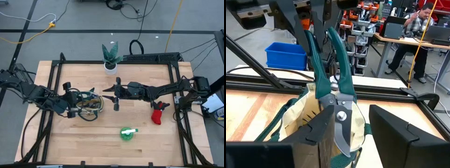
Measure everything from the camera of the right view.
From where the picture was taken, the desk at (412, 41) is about 2.01 meters away.
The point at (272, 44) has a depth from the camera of 2.19 meters.
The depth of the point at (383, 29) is 1.97 meters.
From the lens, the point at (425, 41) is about 2.11 meters away.
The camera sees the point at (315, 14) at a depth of 0.20 meters.
